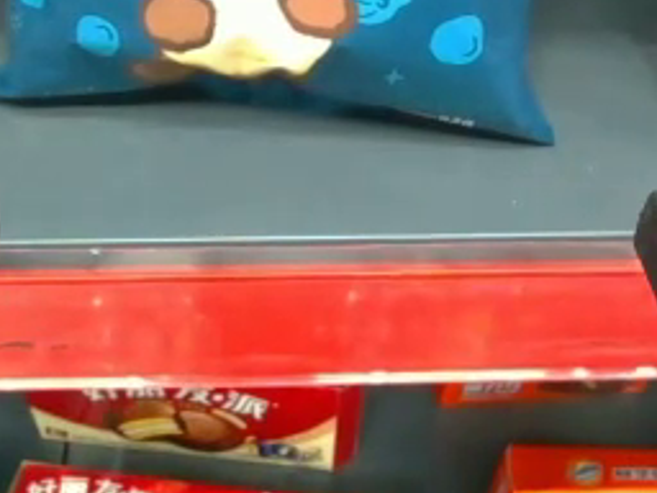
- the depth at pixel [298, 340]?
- 279 millimetres
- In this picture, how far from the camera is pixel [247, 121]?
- 300 millimetres
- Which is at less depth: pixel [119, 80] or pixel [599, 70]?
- pixel [119, 80]
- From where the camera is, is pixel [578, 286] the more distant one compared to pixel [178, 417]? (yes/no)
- no
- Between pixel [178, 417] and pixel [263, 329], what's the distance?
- 378 millimetres
